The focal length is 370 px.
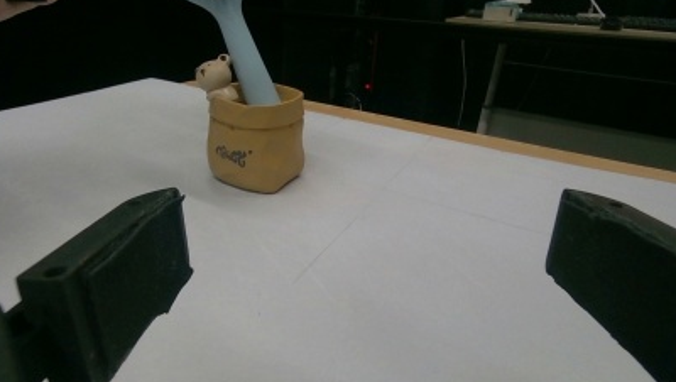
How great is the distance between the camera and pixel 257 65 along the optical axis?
30.1cm

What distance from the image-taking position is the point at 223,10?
0.284 metres

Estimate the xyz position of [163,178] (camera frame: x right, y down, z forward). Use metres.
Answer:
(-0.158, -0.011, 0.330)

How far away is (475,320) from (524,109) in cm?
160.5

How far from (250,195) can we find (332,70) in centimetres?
162.7

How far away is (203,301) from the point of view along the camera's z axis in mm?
205

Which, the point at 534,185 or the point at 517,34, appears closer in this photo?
the point at 534,185

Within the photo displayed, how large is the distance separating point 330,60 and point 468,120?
0.714 meters

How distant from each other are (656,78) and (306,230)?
5.326ft

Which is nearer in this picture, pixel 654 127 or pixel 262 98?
pixel 262 98

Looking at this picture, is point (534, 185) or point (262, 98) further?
point (534, 185)

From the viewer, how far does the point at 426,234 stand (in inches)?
10.47

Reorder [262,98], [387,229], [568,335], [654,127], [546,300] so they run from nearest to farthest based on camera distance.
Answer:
1. [568,335]
2. [546,300]
3. [387,229]
4. [262,98]
5. [654,127]

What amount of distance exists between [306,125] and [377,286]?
0.288 metres

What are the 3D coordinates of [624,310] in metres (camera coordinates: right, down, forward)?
(0.055, 0.023, 0.071)

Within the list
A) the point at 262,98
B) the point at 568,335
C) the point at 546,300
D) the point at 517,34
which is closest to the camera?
the point at 568,335

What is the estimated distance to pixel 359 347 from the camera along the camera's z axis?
0.181 metres

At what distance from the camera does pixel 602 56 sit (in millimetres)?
1370

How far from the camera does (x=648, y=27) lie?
1078 millimetres

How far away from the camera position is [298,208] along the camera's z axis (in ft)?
0.955

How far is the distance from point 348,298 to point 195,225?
5.12 inches

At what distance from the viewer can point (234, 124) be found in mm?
284

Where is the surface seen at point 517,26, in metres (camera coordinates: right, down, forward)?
(0.495, -0.453, 1.007)
